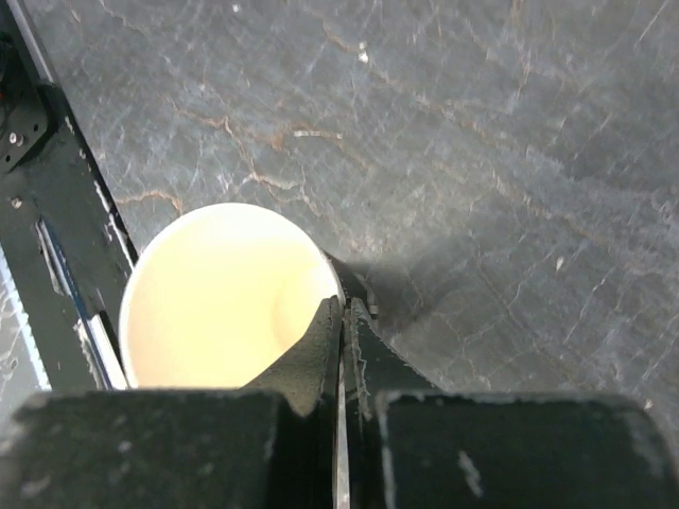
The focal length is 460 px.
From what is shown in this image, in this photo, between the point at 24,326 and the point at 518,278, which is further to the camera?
the point at 24,326

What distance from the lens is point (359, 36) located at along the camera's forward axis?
27.7 centimetres

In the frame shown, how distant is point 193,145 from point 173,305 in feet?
0.571

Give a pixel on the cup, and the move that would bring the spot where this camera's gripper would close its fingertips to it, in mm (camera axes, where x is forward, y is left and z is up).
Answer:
(209, 292), offset (40, 54, 2)

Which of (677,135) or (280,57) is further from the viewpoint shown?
(280,57)

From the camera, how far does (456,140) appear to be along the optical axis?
0.247 m

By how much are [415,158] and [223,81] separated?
0.497 feet

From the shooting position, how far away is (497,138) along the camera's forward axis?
0.781ft

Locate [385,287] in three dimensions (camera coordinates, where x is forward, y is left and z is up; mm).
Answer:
(255, -26, -19)

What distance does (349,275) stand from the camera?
26.5cm

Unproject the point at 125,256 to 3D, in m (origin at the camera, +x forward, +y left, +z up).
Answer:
(0.338, 0.157, -0.001)

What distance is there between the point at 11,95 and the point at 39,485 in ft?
1.560

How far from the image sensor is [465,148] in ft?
0.802

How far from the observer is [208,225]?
172mm

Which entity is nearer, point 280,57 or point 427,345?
point 427,345

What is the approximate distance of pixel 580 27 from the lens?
226mm

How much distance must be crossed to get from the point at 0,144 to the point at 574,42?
446mm

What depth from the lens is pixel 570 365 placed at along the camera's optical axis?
0.215 meters
